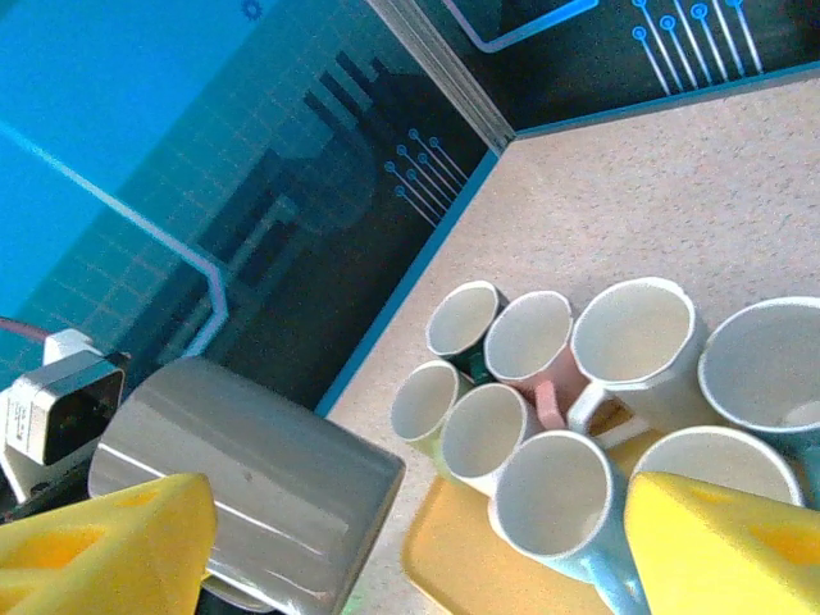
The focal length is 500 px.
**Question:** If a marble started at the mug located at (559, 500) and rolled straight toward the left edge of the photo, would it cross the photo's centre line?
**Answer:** Yes.

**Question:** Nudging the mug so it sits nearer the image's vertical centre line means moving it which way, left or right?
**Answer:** Left.

